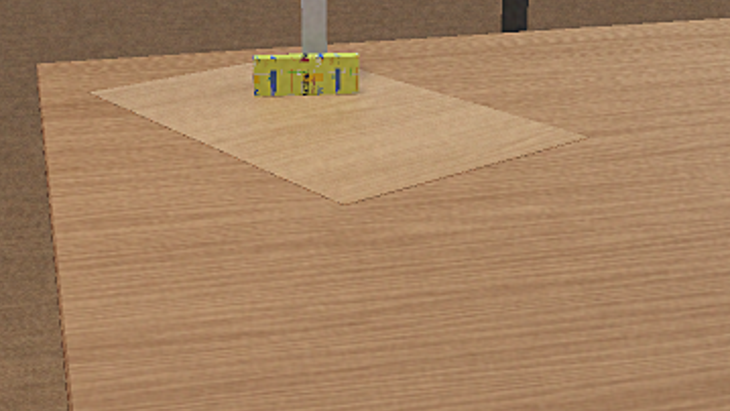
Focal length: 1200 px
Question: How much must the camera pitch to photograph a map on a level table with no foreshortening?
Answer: 70°

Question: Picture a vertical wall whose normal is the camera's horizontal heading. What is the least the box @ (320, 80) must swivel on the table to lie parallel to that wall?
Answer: 6°

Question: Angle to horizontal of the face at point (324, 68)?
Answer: 88°

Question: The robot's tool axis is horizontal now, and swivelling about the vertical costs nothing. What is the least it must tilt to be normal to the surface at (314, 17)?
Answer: 0°

